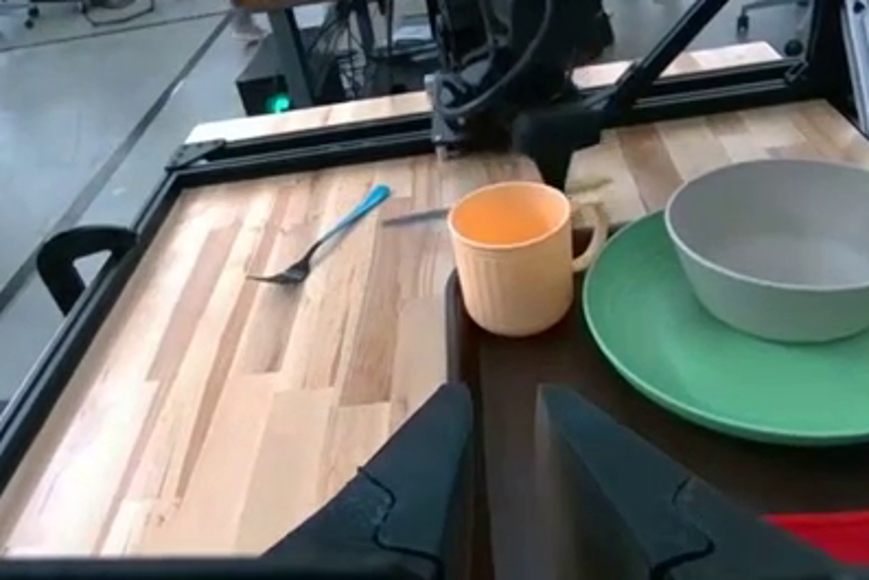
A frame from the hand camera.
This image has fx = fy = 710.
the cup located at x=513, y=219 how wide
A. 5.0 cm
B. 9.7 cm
B.
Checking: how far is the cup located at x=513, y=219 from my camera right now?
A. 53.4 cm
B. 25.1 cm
A.
